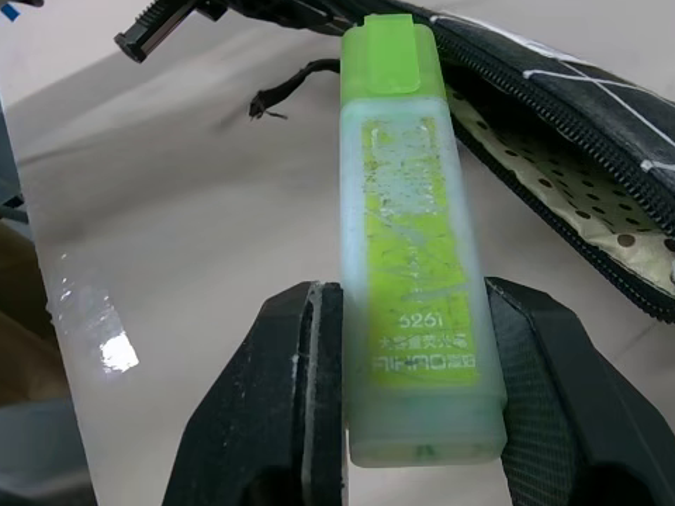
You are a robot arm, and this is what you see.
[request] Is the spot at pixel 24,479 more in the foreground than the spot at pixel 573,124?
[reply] No
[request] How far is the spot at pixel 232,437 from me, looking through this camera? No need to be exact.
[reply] I'd say 62 millimeters.
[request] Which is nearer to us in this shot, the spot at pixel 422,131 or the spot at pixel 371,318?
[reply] The spot at pixel 371,318, it seems.
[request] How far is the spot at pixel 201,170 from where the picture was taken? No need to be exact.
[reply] 288 millimeters from the camera.
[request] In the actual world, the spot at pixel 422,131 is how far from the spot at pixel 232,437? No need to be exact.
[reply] Looks like 74 millimeters.
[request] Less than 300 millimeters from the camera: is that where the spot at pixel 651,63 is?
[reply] Yes
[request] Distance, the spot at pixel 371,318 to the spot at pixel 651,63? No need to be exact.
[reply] It comes to 222 millimeters.
